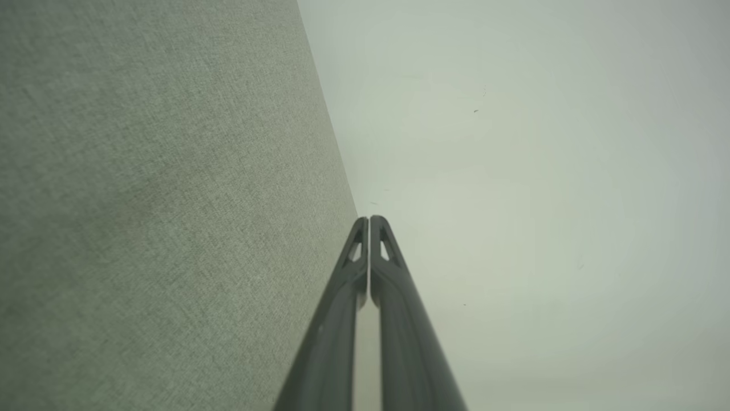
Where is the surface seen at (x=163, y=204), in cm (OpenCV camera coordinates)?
(-11.0, -0.6, 14.6)

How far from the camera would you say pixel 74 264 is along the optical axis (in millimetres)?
107

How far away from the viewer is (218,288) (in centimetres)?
17.5

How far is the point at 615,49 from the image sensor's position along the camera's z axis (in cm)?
38.5

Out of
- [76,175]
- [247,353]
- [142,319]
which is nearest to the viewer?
[76,175]

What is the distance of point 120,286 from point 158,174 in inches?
2.34

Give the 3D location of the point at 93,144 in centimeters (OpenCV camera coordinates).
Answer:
(-12.1, -3.2, 11.7)

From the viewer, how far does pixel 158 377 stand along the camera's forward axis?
0.133 metres

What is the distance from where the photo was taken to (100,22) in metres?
0.121

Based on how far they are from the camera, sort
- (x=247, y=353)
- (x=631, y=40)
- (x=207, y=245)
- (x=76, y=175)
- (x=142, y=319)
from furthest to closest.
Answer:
1. (x=631, y=40)
2. (x=247, y=353)
3. (x=207, y=245)
4. (x=142, y=319)
5. (x=76, y=175)

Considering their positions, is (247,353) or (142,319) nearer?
(142,319)

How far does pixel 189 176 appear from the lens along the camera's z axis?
0.529 ft

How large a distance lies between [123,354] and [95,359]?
0.038ft

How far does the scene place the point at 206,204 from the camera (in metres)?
0.171

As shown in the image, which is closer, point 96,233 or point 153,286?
point 96,233

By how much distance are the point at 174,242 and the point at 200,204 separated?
28 millimetres

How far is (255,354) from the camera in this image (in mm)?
198

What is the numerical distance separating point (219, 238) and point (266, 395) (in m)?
0.124

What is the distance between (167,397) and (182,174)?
0.119m

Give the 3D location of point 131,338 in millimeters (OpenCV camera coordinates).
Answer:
(-110, 57, 124)

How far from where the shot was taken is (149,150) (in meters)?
0.141

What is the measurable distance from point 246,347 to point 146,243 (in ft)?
0.328
